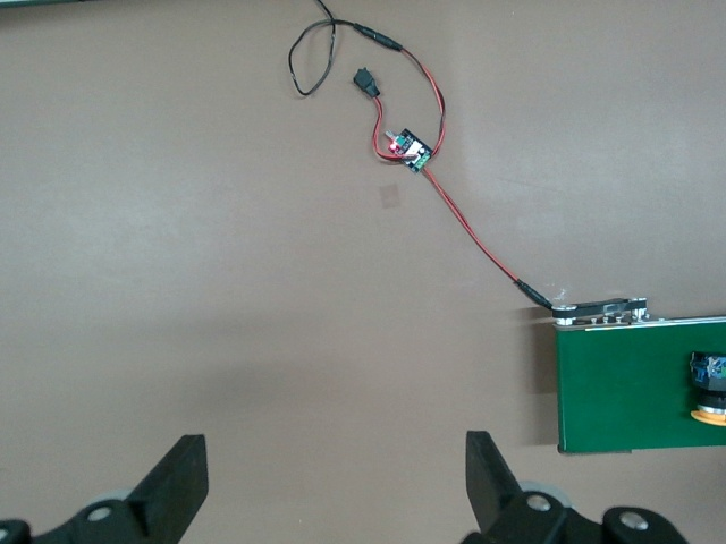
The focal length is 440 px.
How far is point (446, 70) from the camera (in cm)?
55.9
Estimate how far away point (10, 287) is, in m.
0.611
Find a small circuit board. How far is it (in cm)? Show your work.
Location: (404, 144)
Endpoints: (391, 132), (424, 162)
Span in pixels = √((424 − 391)² + (162 − 132)²) = 45 px
Actual span ≈ 5.9 cm
Distance from the camera = focal length × actual span / span in pixels = 440 × 5.9 / 45 = 57.7 cm
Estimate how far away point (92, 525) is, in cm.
9.9
